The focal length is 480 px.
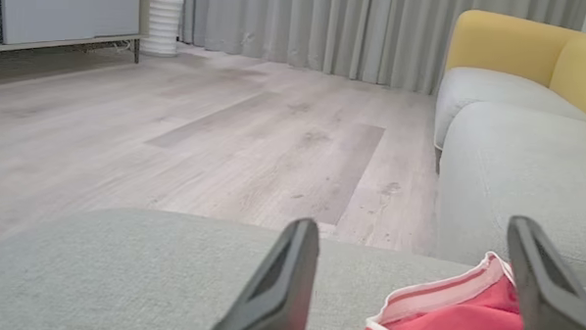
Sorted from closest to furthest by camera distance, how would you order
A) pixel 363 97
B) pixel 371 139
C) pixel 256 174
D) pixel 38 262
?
pixel 38 262, pixel 256 174, pixel 371 139, pixel 363 97

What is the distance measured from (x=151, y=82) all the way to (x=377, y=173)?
1375 mm

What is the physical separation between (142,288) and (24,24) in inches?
83.04

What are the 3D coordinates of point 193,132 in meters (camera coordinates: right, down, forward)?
(-0.354, -0.116, 1.928)

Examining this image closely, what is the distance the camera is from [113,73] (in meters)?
2.640

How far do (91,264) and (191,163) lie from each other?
124.4 centimetres

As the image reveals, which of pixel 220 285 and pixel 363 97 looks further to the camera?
pixel 363 97

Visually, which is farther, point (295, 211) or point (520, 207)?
point (295, 211)

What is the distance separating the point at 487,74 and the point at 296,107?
0.983 m

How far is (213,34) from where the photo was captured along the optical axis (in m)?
3.909

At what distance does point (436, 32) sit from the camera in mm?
3447

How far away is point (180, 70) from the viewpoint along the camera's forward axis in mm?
3000

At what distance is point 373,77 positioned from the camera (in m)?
3.669

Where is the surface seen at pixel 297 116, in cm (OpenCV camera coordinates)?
(3.0, -23.2, 237.6)

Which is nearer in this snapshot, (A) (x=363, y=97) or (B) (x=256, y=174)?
(B) (x=256, y=174)

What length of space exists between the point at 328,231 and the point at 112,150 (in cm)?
77.2

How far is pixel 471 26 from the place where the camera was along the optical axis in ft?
8.616

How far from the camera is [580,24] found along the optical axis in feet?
10.310

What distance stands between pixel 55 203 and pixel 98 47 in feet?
7.198

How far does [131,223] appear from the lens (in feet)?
1.571

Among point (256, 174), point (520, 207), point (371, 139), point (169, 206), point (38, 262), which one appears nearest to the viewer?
point (38, 262)

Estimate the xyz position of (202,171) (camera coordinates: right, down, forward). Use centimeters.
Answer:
(-26.3, 2.4, 155.8)

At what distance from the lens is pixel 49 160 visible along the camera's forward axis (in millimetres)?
1526
